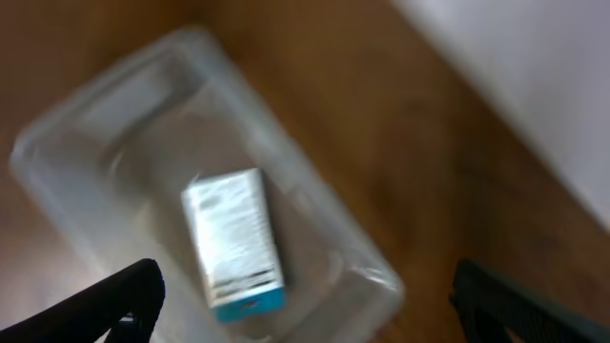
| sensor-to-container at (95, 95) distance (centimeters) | 27 |
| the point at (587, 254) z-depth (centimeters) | 41 |
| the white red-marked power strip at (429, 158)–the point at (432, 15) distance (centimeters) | Not found. |
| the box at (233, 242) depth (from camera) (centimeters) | 33 |
